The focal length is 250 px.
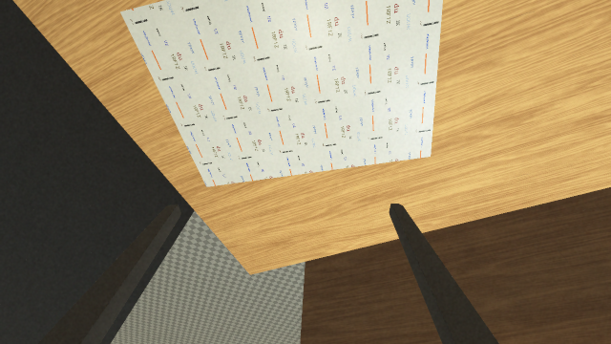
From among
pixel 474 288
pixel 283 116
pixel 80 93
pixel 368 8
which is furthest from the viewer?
pixel 80 93

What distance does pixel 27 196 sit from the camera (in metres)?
0.435

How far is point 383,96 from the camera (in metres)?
0.272

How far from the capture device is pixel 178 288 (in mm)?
2078

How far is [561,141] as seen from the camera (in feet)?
0.948

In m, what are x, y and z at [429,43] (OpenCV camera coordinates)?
(0.119, -0.124, 0.242)

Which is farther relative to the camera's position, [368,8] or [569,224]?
[569,224]

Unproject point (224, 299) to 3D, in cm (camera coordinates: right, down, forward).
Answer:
(-68.5, 108.2, 213.4)

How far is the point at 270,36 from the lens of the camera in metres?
0.246

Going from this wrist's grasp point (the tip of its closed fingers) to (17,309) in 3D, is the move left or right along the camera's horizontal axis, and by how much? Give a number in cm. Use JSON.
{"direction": "left", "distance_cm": 43.0}

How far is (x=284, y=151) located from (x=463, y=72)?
0.209 m

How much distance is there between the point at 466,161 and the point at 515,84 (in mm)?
93

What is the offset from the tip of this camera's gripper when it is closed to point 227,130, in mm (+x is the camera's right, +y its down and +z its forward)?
(-85, -65, 200)

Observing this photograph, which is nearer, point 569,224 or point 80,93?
point 569,224

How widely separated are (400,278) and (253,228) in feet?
1.312

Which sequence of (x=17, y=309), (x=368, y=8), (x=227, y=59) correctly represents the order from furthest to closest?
(x=17, y=309)
(x=227, y=59)
(x=368, y=8)

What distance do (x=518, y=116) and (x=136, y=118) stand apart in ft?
1.431

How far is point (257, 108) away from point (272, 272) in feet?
6.004

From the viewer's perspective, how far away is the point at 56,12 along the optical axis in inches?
9.64

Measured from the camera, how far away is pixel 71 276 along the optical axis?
45.6 cm

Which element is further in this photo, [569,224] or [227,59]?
[569,224]

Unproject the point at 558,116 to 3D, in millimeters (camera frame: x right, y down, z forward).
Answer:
(275, -61, 273)

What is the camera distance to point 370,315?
55.3cm

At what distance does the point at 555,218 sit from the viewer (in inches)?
21.93

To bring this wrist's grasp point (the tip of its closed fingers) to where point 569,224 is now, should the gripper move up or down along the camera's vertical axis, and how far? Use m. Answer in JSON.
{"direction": "down", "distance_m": 0.096}

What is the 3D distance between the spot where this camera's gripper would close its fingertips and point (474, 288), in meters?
0.585

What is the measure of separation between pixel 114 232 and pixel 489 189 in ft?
2.307
